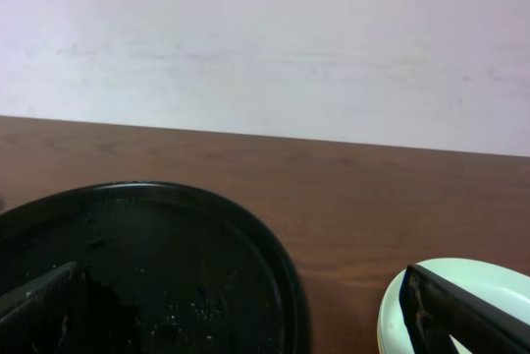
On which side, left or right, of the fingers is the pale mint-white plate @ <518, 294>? Right
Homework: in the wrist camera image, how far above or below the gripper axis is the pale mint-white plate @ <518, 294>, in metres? 0.140 meters down
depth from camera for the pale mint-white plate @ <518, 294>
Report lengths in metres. 0.278 meters
